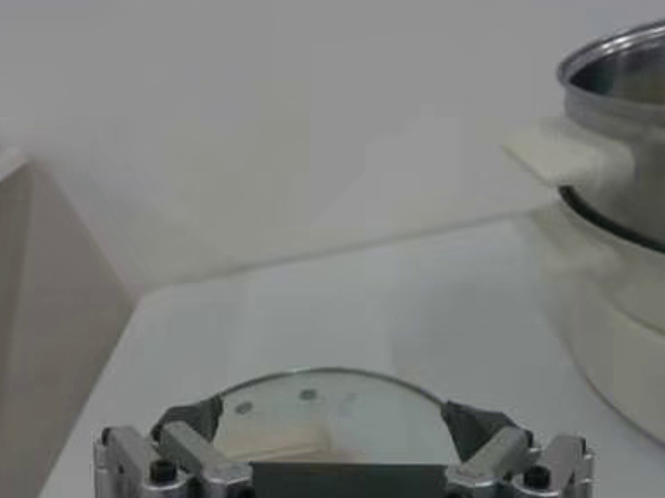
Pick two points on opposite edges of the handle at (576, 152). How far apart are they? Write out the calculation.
Physical size ~ 6.7 cm
Edge pixels: (507, 152), (631, 152)
Size in the image = 631 - 507 = 124 px
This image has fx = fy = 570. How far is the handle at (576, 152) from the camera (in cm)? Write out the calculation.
Depth = focal length * physical size / size in the image = 570 * 6.7 / 124 = 30.8 cm
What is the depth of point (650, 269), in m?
0.302
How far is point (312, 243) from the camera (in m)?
0.689
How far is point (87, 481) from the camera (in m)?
0.447
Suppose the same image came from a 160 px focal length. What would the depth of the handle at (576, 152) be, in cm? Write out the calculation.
Depth = focal length * physical size / size in the image = 160 * 6.7 / 124 = 8.6 cm
